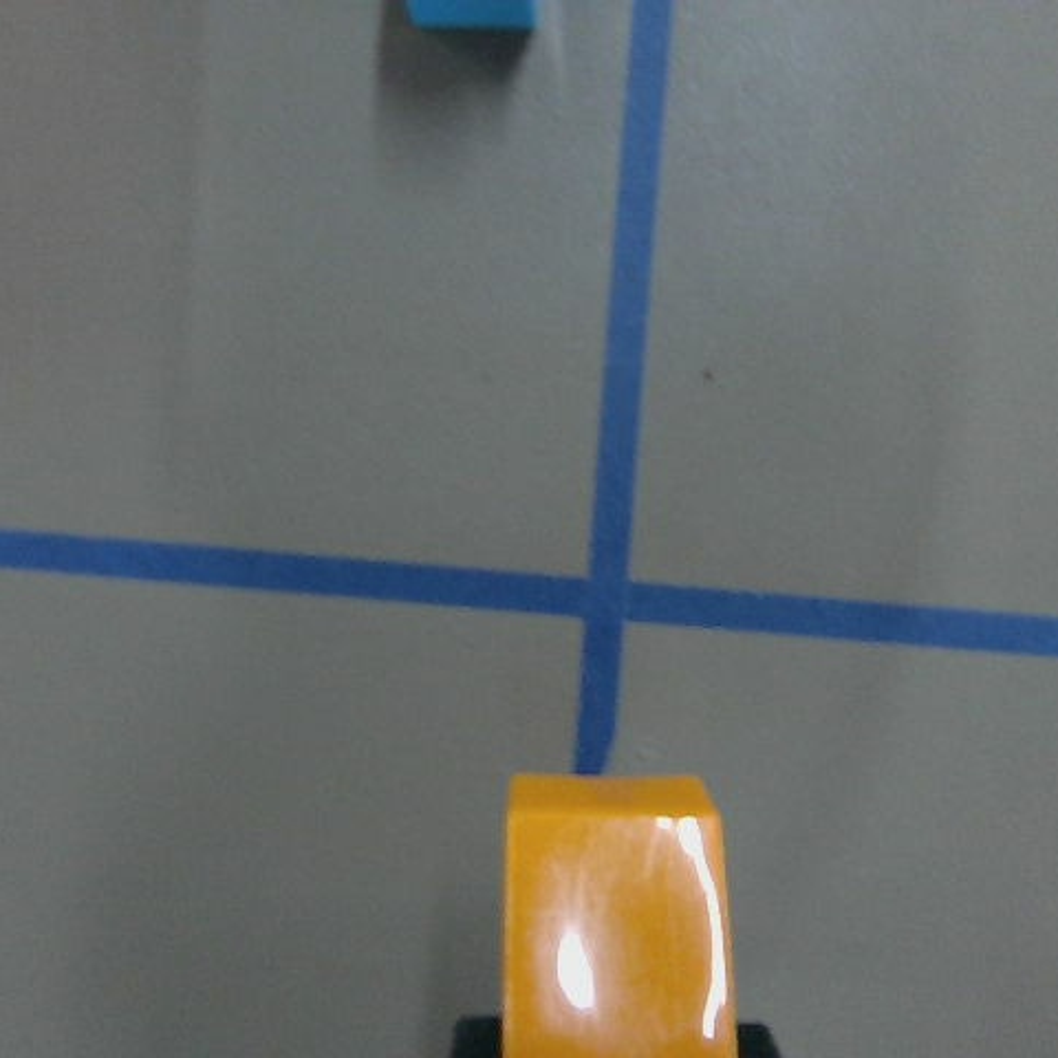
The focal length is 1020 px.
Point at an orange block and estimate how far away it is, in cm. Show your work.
Position in the image: (618, 946)
Edges: (505, 916), (728, 916)
Size in the image = 728 - 505 = 223 px
Real size: about 3.1 cm
Distance from the camera = focal length * real size / size in the image = 1020 * 3.1 / 223 = 14.2 cm
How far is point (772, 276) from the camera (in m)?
0.252
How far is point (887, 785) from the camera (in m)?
0.253
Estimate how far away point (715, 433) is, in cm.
25.3
